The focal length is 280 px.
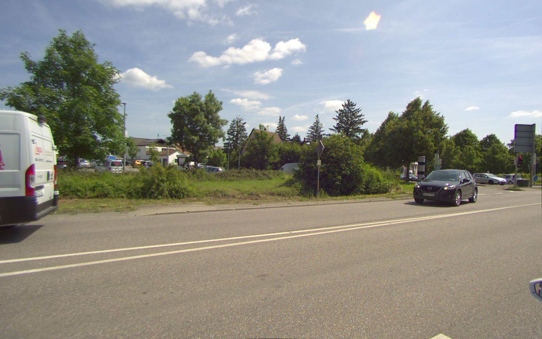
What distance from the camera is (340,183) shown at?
19.9 meters

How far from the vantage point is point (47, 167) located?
5487 mm

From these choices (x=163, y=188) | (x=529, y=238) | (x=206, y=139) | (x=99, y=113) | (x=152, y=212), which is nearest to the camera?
(x=529, y=238)

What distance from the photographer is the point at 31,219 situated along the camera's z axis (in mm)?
5342

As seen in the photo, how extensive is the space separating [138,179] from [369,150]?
40.4 m

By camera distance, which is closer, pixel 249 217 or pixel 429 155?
pixel 249 217

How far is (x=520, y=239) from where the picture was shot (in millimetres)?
6206

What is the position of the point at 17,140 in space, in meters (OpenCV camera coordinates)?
(-4.86, -0.57, 5.27)

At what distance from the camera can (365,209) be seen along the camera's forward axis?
1046cm

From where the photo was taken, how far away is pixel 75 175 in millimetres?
5676

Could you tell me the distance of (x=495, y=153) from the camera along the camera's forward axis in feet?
201

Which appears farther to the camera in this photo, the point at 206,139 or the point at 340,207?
the point at 206,139

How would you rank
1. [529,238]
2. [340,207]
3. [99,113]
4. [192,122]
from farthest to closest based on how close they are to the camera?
[192,122] > [99,113] > [340,207] > [529,238]

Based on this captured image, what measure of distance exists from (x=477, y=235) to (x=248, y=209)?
6581 millimetres

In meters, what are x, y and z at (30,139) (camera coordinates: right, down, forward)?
(-4.69, -0.60, 5.37)

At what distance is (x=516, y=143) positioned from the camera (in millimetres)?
29092

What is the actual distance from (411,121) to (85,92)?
3038 centimetres

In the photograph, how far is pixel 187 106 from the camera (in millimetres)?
24876

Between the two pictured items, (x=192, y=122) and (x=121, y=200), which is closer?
(x=121, y=200)

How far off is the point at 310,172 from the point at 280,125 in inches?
2025

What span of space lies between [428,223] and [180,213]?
24.0 ft

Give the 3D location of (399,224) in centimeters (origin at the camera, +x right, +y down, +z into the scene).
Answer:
(352, 142, 771)

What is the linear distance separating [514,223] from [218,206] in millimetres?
9267
